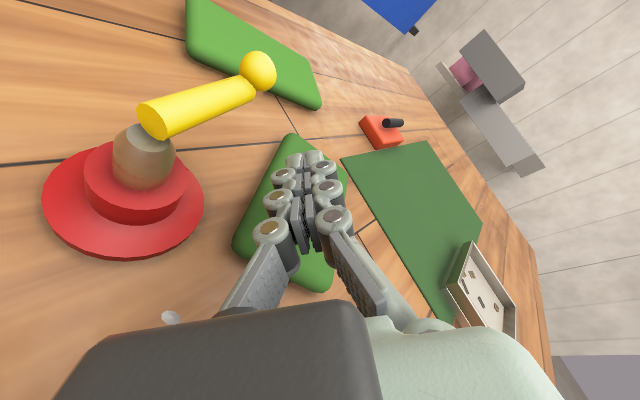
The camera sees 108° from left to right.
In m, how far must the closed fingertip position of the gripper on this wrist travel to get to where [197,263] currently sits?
0.09

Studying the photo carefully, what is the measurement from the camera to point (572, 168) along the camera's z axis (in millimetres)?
1705

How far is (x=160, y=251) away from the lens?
137 mm

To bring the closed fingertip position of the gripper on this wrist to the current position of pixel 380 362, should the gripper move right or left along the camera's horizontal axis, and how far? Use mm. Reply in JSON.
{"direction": "right", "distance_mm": 18}

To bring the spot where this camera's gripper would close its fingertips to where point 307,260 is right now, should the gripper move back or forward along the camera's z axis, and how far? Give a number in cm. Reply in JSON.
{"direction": "forward", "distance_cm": 3.3}

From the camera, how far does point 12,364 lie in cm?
9.5

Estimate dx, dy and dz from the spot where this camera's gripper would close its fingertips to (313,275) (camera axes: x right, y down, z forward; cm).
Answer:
(0.3, 7.2, 3.1)

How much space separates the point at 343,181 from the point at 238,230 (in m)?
0.14

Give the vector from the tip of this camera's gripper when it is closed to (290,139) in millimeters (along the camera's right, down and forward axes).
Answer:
(-22, -48, 92)

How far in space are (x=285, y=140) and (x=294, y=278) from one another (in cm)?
13.7

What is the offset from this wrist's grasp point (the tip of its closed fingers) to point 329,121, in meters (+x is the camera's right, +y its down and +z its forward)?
(0.023, -0.104, 0.202)

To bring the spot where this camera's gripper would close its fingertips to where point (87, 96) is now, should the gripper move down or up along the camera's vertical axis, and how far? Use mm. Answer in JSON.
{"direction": "up", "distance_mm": 56}

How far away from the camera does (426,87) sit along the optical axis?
2.15m

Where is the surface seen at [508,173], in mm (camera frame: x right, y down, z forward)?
(1565, -220, 1939)

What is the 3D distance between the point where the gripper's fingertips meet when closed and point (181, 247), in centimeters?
9.3

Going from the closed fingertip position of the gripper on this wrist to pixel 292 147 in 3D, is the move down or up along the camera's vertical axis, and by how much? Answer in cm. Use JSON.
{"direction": "up", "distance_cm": 3.9}

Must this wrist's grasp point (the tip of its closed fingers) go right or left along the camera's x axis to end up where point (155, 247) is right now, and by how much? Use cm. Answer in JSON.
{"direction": "left", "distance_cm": 8.7}

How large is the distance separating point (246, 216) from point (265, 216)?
0.01 meters

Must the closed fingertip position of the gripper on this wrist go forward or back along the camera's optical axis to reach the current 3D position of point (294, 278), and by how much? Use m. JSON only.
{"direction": "forward", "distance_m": 0.028}

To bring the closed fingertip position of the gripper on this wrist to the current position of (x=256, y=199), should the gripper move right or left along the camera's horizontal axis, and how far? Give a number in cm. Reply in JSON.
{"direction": "left", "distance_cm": 4.2}
